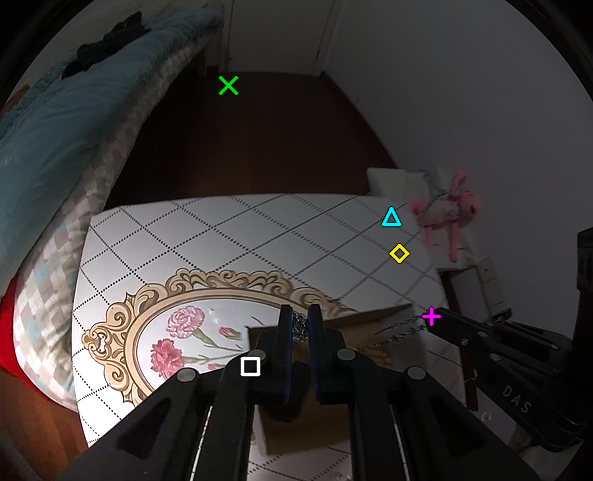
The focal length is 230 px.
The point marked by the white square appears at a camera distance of 7.2 centimetres.
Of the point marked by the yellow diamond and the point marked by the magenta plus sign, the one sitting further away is the point marked by the yellow diamond.
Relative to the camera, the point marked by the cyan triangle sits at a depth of 36.7 centimetres.
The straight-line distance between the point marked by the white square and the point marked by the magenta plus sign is 13.6 centimetres.
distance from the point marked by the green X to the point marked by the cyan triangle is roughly 167.1 centimetres
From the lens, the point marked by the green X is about 132.6 centimetres away.
